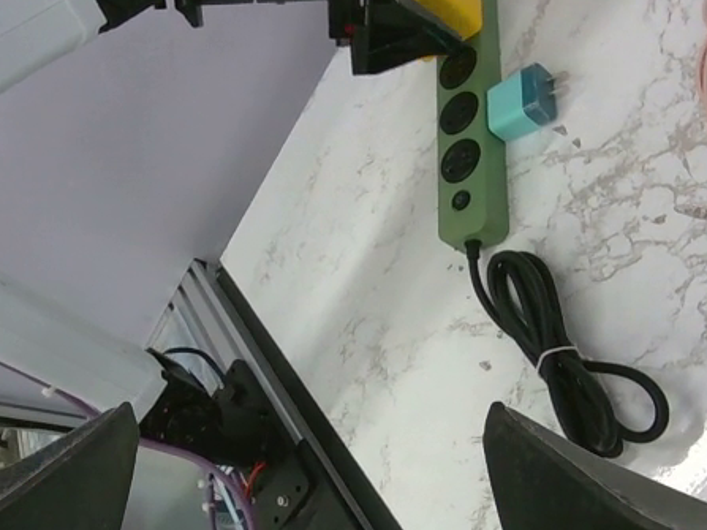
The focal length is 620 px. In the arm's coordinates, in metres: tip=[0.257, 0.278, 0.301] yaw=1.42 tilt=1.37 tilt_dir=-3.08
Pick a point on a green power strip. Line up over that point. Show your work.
Green power strip: pixel (472, 155)
Where the gripper would land: (704, 518)
Gap right in the image ≈ -0.088 m
Gap up in the image ≈ 0.280 m
Image right, in the arm's axes = (cos(yaw), sin(yaw)) = (cos(1.42), sin(1.42)) = (0.150, 0.989)
Image up, in the arm's axes = (-sin(yaw), cos(yaw)) = (-0.989, 0.150)
Move = gap right × image right + gap up × image up = -0.088 × (0.150, 0.989) + 0.280 × (-0.989, 0.150) = (-0.290, -0.045) m
Goal = tip + move = (0.257, 0.278) + (-0.290, -0.045) = (-0.033, 0.233) m
Length of the move = √((-0.290)² + (-0.045)²) = 0.293 m
Lined up already (within 0.02 m)? 0.293 ≥ 0.02, so no
